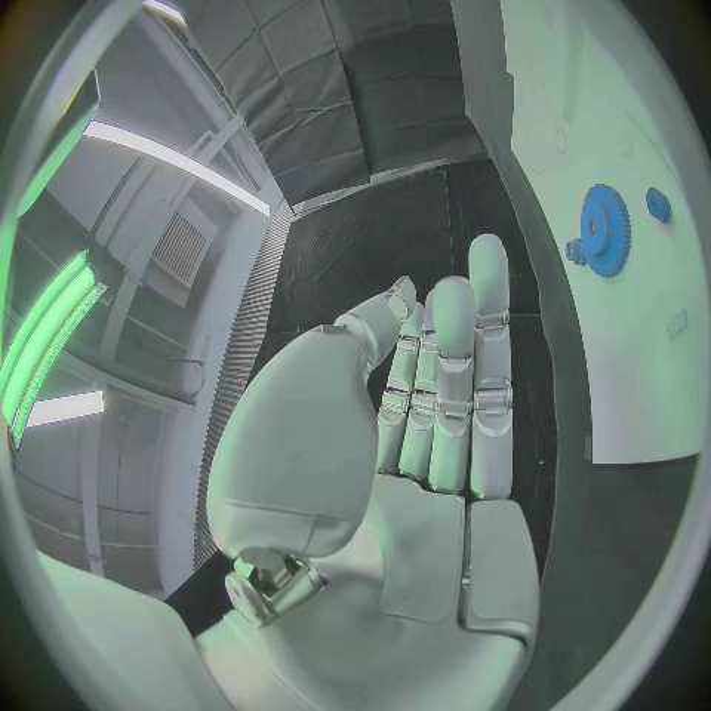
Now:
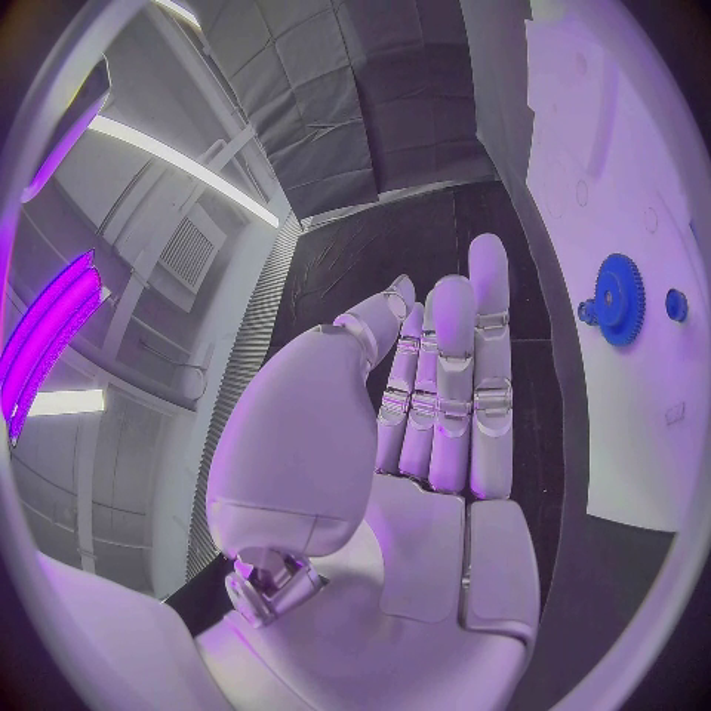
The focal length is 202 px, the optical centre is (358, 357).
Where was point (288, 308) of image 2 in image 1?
[282, 295]
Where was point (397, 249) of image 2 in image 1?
[390, 229]
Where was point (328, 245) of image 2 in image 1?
[320, 229]
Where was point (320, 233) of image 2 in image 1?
[312, 218]
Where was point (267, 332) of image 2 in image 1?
[263, 320]
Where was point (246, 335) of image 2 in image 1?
[242, 324]
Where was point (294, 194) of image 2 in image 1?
[284, 181]
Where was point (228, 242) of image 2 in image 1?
[220, 233]
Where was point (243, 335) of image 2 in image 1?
[239, 325]
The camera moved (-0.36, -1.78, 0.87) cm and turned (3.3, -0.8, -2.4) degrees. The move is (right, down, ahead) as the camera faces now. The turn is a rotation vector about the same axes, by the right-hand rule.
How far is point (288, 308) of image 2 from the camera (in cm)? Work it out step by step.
Same point in image 1: (282, 295)
Lens distortion: too large to triangulate
Depth ≈ 121.8 cm
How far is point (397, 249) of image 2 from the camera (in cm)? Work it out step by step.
Same point in image 1: (390, 229)
Lens distortion: too large to triangulate
Depth ≈ 98.3 cm
